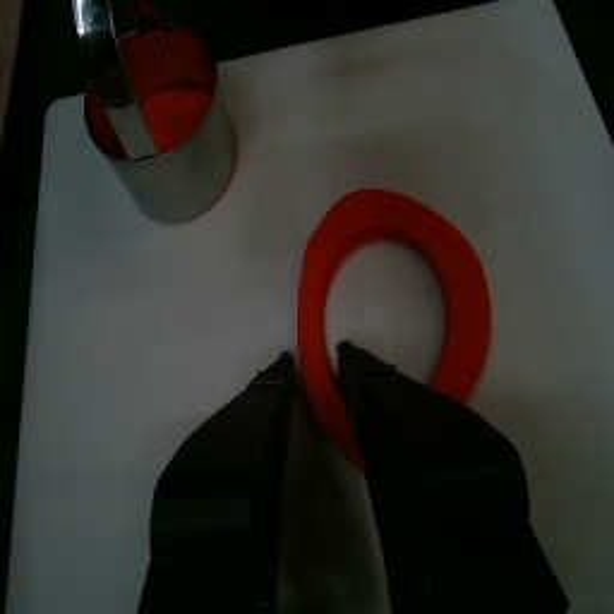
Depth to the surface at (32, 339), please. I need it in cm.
Close to 17 centimetres.
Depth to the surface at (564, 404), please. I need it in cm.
Close to 14 centimetres.
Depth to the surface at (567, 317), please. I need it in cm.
Close to 15 centimetres.
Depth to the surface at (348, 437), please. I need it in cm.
Close to 14 centimetres.
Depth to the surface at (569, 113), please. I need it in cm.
Close to 18 centimetres.
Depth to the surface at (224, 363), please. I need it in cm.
Close to 16 centimetres.
